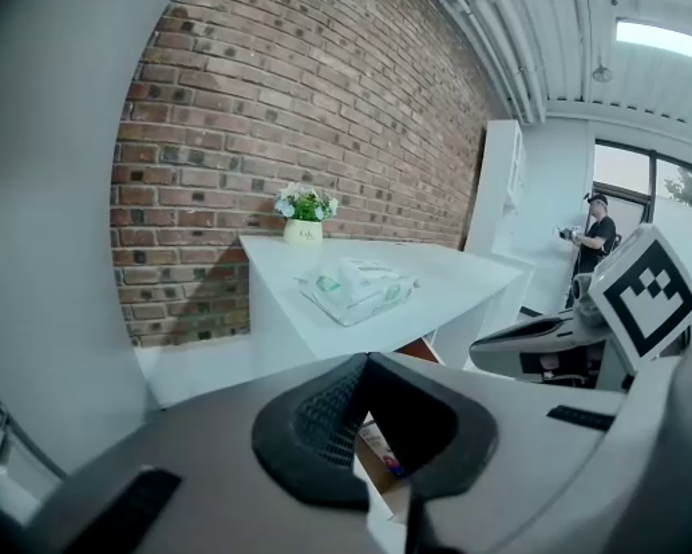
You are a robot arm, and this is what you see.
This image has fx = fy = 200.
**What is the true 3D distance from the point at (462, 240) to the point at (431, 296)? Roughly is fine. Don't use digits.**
One hundred fifty-eight centimetres.

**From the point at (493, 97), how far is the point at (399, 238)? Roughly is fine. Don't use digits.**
One hundred eighty-seven centimetres.

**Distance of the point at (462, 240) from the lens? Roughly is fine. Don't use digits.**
One hundred sixty-three centimetres.

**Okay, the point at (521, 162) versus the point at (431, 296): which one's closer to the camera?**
The point at (431, 296).

